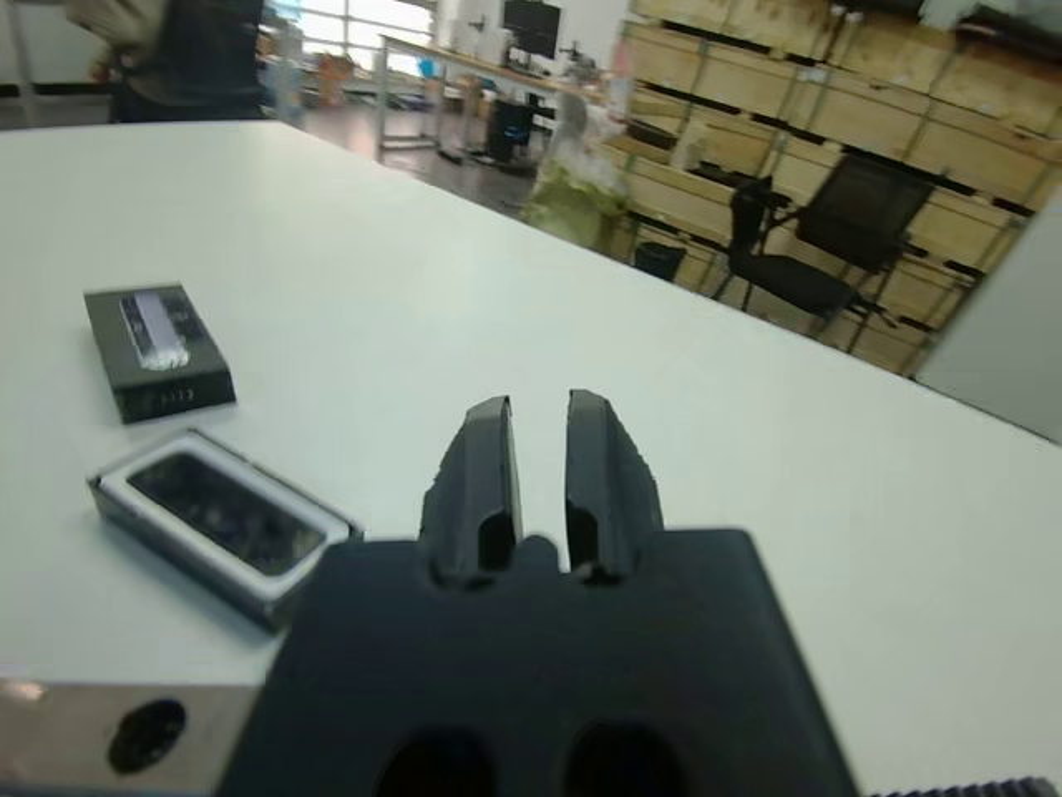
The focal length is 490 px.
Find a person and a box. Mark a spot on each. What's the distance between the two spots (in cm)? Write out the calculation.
Person: pixel (181, 50), depth ≈ 160.5 cm
Box: pixel (118, 490), depth ≈ 20.0 cm
Gap in the image plane ≈ 166.8 cm
Depth gap = 160.5 − 20.0 = 140.5 cm
Distance = √(gap in the image plane² + depth gap²) = √(166.8² + 140.5²) = 218.1 cm
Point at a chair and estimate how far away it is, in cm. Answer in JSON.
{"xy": [830, 231], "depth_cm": 205.2}
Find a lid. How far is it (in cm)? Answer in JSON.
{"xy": [156, 349], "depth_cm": 26.9}
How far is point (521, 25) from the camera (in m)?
3.105
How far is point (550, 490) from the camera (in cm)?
28.9
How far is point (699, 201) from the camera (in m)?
2.387
